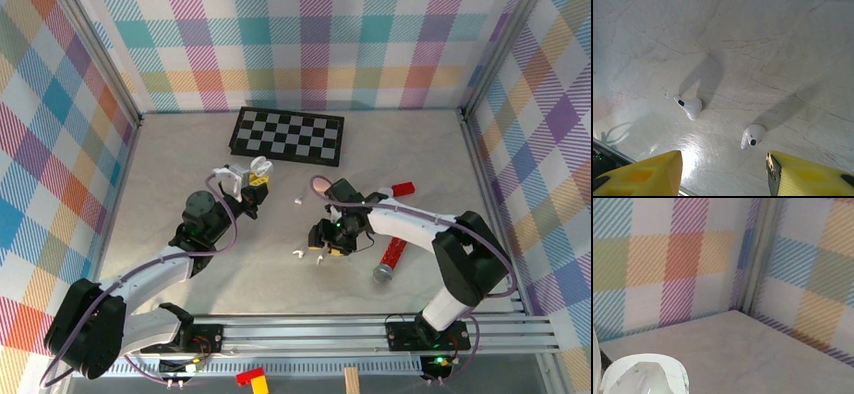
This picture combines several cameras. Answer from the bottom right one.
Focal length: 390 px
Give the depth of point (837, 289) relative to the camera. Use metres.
0.824 m
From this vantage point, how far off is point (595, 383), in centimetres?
8.2 cm
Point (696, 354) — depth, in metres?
0.657 m
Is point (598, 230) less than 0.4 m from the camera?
nope
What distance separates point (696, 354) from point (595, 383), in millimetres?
581 mm
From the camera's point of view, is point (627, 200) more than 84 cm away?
nope
